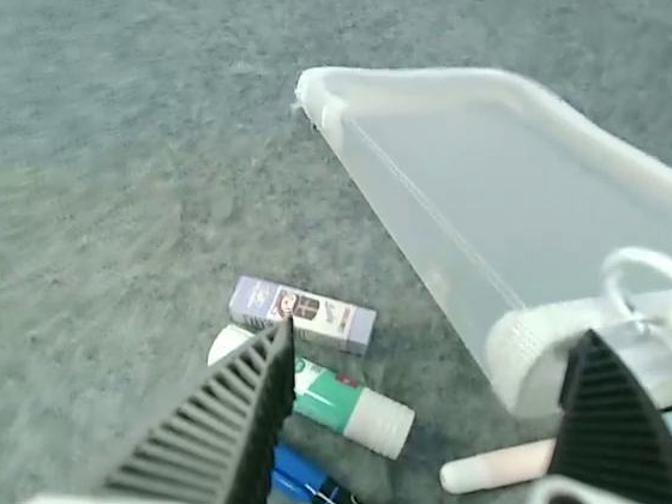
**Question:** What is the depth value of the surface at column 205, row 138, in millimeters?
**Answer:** 289 mm

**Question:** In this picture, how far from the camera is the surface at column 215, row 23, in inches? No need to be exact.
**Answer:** 14 in

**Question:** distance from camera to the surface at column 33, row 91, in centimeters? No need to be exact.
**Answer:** 32 cm

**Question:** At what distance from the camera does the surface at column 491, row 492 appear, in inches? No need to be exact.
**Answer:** 7 in

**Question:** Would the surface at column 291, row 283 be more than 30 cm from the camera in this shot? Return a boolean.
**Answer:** False

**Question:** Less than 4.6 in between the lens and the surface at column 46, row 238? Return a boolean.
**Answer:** False

